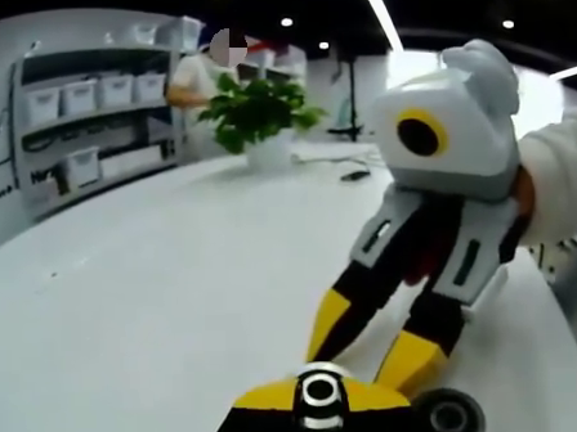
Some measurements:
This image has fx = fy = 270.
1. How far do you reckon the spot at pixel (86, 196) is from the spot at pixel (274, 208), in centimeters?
232.0cm
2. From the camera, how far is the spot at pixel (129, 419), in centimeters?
10.6cm
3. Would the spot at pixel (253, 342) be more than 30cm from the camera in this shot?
no
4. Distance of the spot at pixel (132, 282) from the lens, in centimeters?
25.5cm
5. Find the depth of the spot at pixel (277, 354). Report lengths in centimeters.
15.9cm
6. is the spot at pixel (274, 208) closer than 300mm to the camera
no
